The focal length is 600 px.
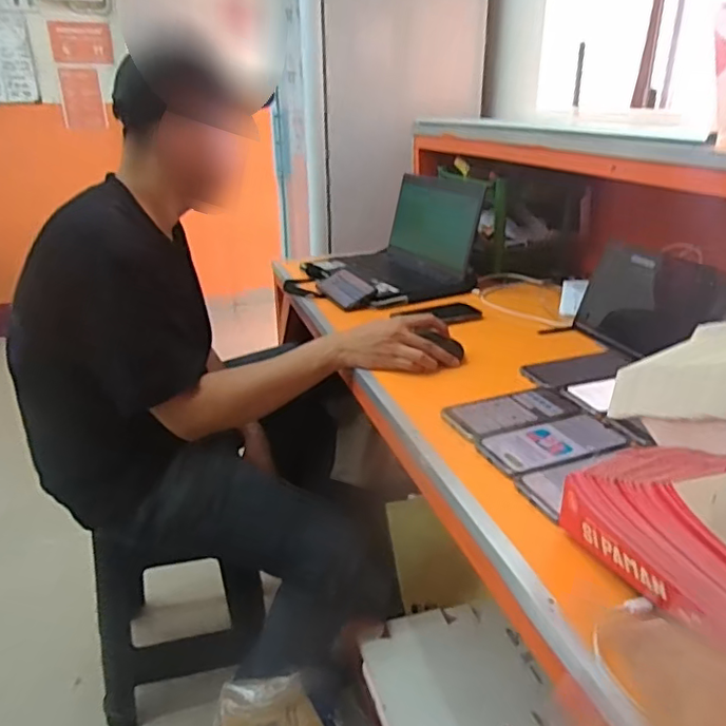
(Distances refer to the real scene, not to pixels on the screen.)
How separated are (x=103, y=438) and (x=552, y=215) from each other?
3.346ft

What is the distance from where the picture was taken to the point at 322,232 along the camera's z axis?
1.741 meters

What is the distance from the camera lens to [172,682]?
1.316 metres

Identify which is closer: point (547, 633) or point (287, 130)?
point (547, 633)

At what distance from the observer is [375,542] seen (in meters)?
1.216

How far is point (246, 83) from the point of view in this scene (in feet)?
3.433

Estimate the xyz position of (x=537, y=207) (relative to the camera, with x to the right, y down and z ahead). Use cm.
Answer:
(38.8, -34.6, 133.7)

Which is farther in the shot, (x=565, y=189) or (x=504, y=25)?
(x=504, y=25)

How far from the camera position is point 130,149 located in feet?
3.287

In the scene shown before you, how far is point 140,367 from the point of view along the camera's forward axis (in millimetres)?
912

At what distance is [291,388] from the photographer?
0.923m

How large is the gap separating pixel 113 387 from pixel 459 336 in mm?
557

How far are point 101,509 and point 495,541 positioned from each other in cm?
74.0

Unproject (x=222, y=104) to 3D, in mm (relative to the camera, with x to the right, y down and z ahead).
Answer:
(-239, -438, 1022)

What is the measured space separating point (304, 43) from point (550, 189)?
31.80 inches

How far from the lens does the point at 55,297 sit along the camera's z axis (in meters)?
0.888

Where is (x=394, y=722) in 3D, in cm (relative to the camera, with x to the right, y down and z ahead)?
(5.0, 58.2, 97.5)

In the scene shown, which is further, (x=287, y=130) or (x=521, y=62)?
(x=287, y=130)

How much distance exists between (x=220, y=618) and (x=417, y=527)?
62.9 cm

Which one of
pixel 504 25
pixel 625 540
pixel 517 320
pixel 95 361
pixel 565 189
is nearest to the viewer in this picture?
pixel 625 540

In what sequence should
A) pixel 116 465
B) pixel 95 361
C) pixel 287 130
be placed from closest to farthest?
pixel 95 361 < pixel 116 465 < pixel 287 130

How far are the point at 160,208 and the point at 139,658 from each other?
95.8 centimetres

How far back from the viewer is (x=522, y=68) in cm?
159.7
